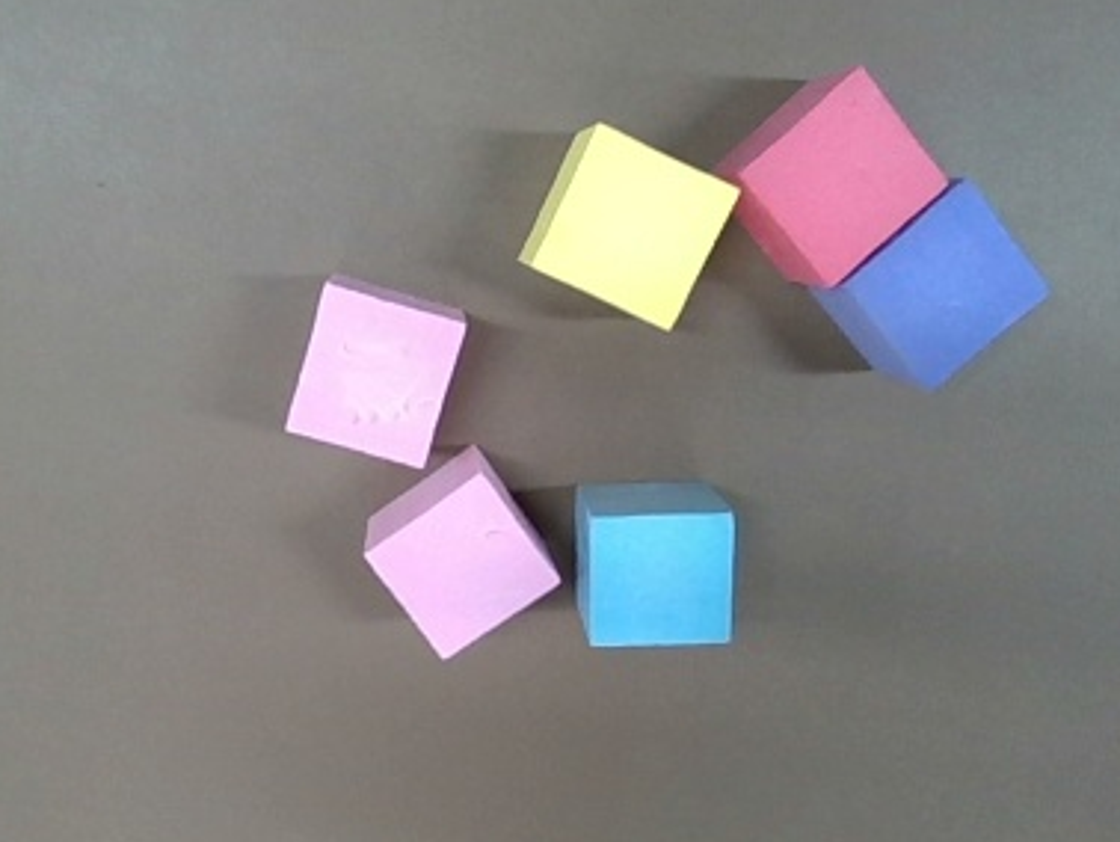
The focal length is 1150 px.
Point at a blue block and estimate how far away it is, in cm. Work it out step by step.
Location: (949, 280)
Edge pixels: (892, 237), (979, 350)
Size in the image = √((979 − 892)² + (350 − 237)²) = 143 px
Physical size ≈ 5.9 cm
Distance = focal length × physical size / size in the image = 1150 × 5.9 / 143 = 47.4 cm
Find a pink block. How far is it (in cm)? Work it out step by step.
Location: (457, 552)
Edge pixels: (396, 596), (521, 511)
Size in the image = √((521 − 396)² + (596 − 511)²) = 151 px
Physical size ≈ 6.5 cm
Distance = focal length × physical size / size in the image = 1150 × 6.5 / 151 = 49.5 cm
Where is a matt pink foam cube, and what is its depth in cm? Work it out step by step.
Location: (383, 348)
Edge pixels: (353, 450), (398, 293)
Size in the image = √((398 − 353)² + (450 − 293)²) = 163 px
Physical size ≈ 6.6 cm
Distance = focal length × physical size / size in the image = 1150 × 6.6 / 163 = 46.6 cm
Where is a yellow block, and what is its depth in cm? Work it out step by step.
Location: (626, 226)
Edge pixels: (551, 187), (703, 261)
Size in the image = √((703 − 551)² + (261 − 187)²) = 169 px
Physical size ≈ 6.7 cm
Distance = focal length × physical size / size in the image = 1150 × 6.7 / 169 = 45.6 cm
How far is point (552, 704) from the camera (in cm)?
57.6
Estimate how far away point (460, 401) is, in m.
0.532
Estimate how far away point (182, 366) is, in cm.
52.8
